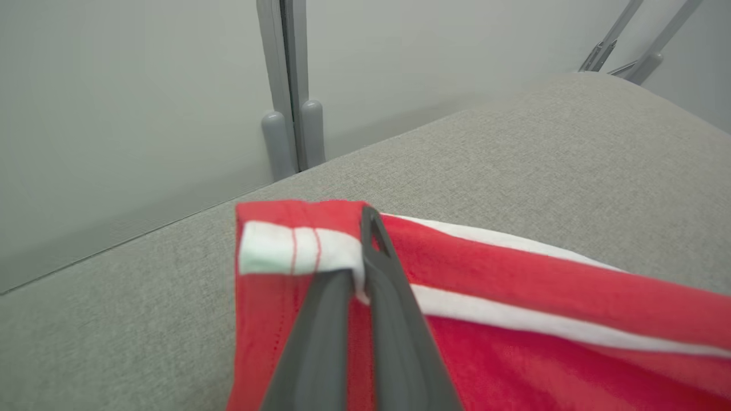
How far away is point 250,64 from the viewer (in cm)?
36.6

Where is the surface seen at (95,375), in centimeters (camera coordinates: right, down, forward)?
(-12.9, 8.5, 12.5)

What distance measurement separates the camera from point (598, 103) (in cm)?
28.3

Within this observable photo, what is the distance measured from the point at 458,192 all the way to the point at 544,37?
2.102ft

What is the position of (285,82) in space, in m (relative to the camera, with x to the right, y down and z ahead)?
(-0.116, -0.169, 0.407)

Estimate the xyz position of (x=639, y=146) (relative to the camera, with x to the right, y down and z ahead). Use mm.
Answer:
(246, -46, 241)

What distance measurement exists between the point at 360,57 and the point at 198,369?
1.449 feet

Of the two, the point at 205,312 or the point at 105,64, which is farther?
the point at 105,64

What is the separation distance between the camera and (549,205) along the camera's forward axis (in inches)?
7.62

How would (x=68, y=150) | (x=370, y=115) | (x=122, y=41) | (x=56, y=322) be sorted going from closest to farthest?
(x=56, y=322) < (x=122, y=41) < (x=68, y=150) < (x=370, y=115)

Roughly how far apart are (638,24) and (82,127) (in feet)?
4.006

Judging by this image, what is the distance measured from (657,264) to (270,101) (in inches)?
17.74

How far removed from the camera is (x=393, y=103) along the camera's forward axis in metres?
0.549

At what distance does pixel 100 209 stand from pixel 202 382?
1.387 ft

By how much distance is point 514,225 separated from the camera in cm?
18.2

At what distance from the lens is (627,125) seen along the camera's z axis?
260 millimetres

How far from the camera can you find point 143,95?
32.5cm

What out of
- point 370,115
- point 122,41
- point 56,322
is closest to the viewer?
point 56,322

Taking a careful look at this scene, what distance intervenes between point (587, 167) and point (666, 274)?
0.298 feet

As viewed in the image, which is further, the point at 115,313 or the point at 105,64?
the point at 105,64

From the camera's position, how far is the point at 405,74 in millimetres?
513

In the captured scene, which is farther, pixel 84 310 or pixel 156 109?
pixel 156 109

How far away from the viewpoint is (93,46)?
26.7 centimetres
